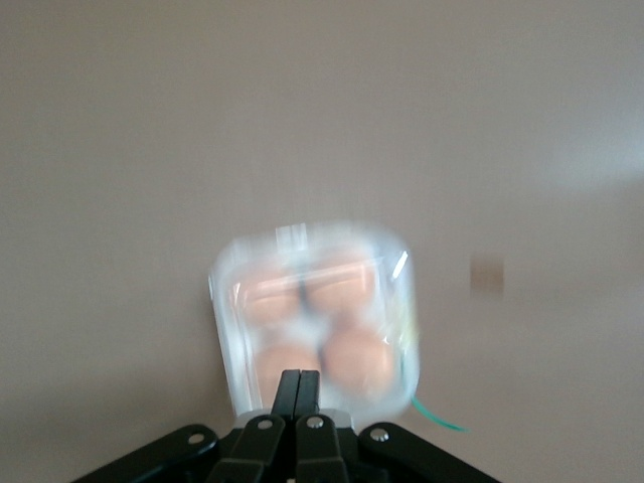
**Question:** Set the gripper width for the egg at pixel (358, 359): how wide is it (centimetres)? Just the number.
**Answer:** 4.3

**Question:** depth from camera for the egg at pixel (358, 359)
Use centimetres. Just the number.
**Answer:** 22.6

